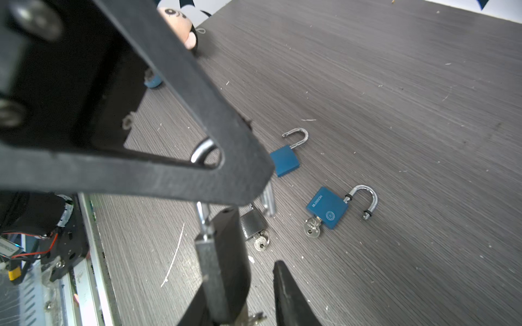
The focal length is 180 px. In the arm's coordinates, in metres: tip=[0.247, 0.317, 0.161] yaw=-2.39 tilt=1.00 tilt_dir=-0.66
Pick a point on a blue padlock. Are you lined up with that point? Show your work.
Blue padlock: at (285, 160)
Going straight down, the gripper lands at: (247, 269)
Offset right in the picture ≈ 0.024 m
Offset up in the picture ≈ 0.132 m
Picture right, in the arm's axes = (cos(yaw), sin(yaw)) = (cos(-2.39), sin(-2.39)) = (-0.731, -0.683)
Picture up, in the arm's axes = (-sin(yaw), cos(yaw)) = (0.683, -0.731)
Move = offset right × picture right + offset up × picture up = 0.024 × (-0.731, -0.683) + 0.132 × (0.683, -0.731) = (0.073, -0.113) m
New position = tip + move = (0.247, 0.317) + (0.073, -0.113) = (0.320, 0.204) m
Distance to move = √(0.073² + (-0.113)²) = 0.135 m
Lined up (within 0.02 m)? 0.135 ≥ 0.02, so no
